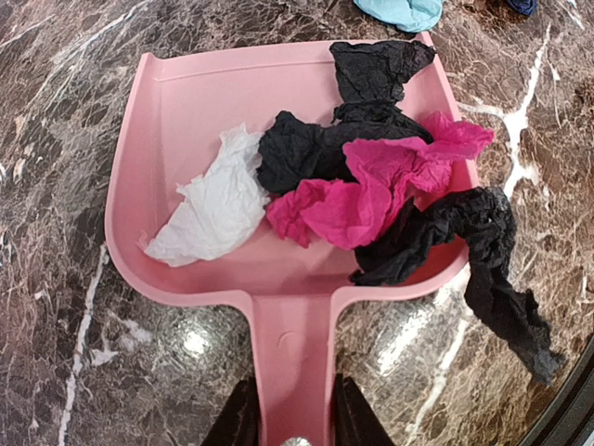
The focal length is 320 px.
### How far from the camera would you say the spot at column 199, row 127 is? (in mm) Reply in plain English.
From the lens, the spot at column 199, row 127 is about 138 mm away.

### Work out how far the spot at column 407, row 89 is from the spot at column 257, row 291. (in mm) Reply in plain English.
A straight line from the spot at column 407, row 89 to the spot at column 257, row 291 would be 110 mm long.

### what depth is the spot at column 407, row 89 at
(in mm) Reply in plain English.
The photo places the spot at column 407, row 89 at a depth of 130 mm.

